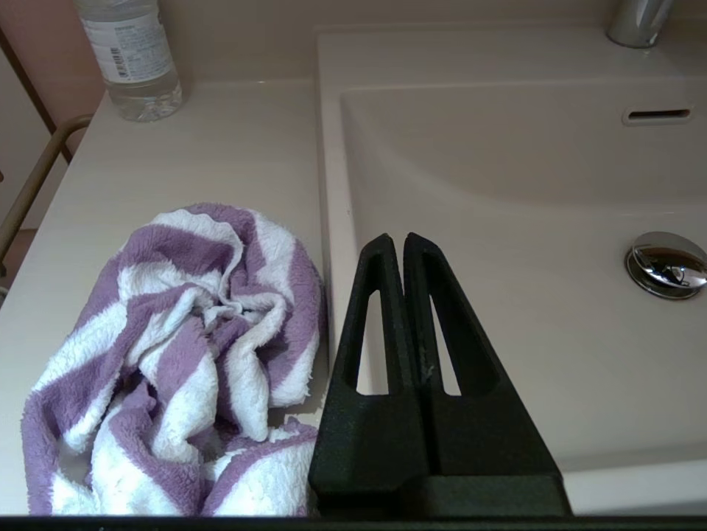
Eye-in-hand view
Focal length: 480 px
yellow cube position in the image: Not visible
pixel of the counter: (215, 147)
